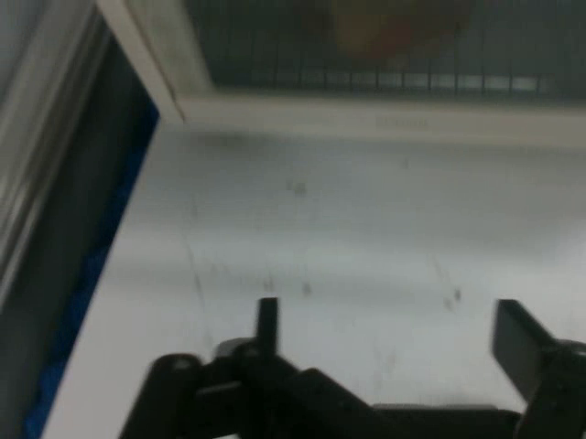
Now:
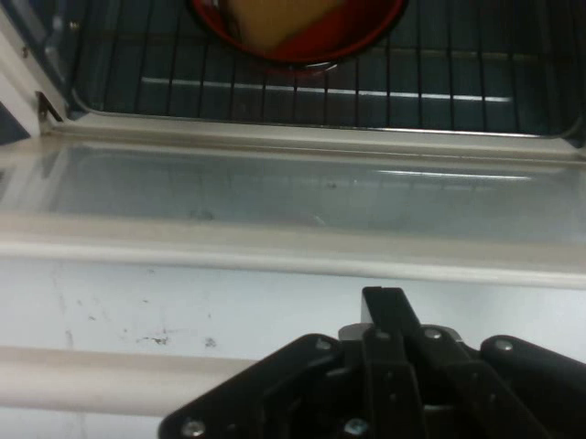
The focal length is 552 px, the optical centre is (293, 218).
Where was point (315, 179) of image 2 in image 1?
[392, 153]
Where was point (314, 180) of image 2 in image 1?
[391, 154]
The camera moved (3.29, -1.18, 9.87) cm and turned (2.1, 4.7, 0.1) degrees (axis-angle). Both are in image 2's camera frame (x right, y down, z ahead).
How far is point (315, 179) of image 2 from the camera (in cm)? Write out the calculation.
In image 1: (392, 153)
Lens distortion: small
With the camera's turn undone = (392, 153) rotated by (-2.1, -4.7, -0.1) degrees = (345, 174)
Disparity in x = 345 − 315 = 30 px
Pixels from centre = 345 − 293 = 52 px
Depth = (focal length × move right − pixels from centre × move ahead) ÷ disparity = (552 × 3.29 − 52 × 9.87) ÷ 30 = (1816.08 − 513.24) ÷ 30 = 1302.84 ÷ 30 = 43.4 cm
